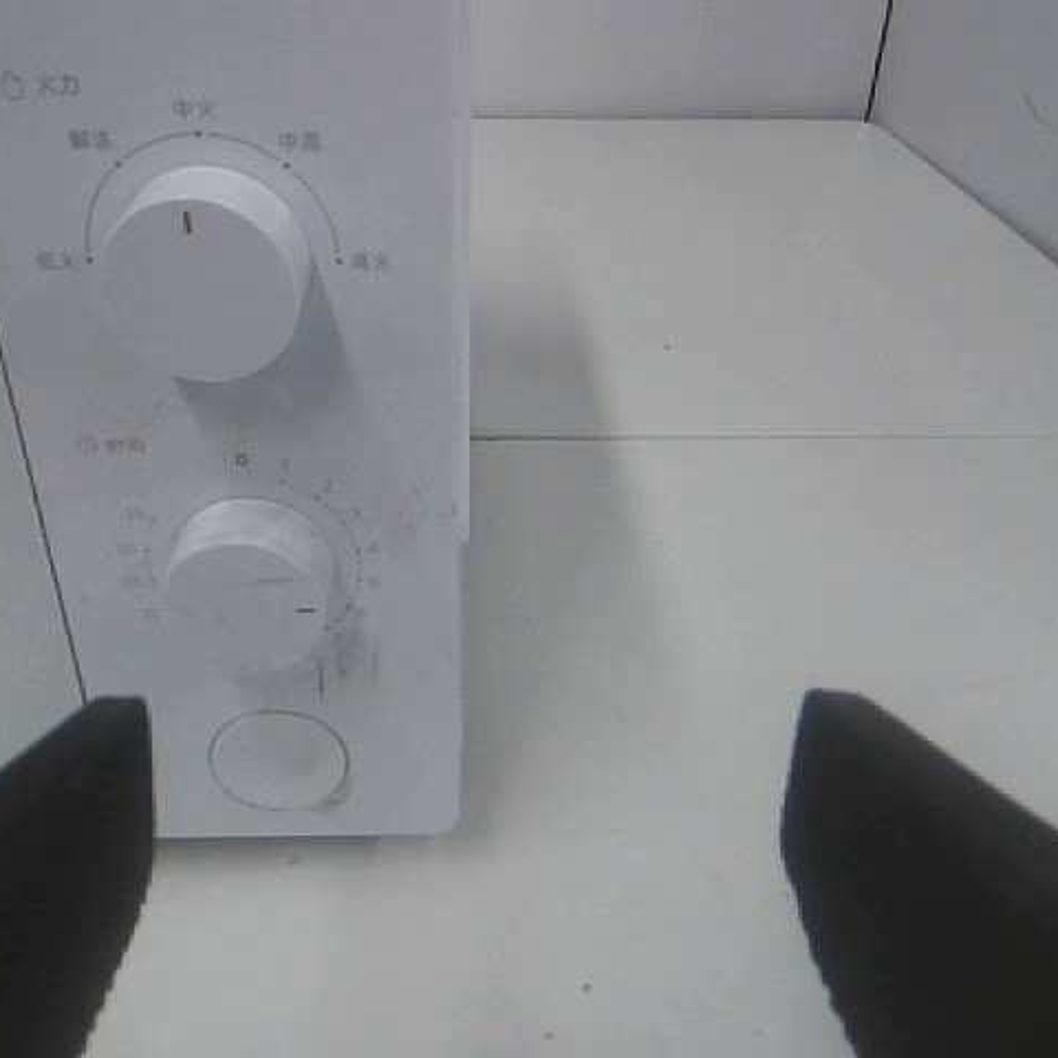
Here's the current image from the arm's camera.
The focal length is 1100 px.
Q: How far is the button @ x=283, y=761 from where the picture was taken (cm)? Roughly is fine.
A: Maybe 29 cm.
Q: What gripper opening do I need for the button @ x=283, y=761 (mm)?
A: The button @ x=283, y=761: about 36 mm.
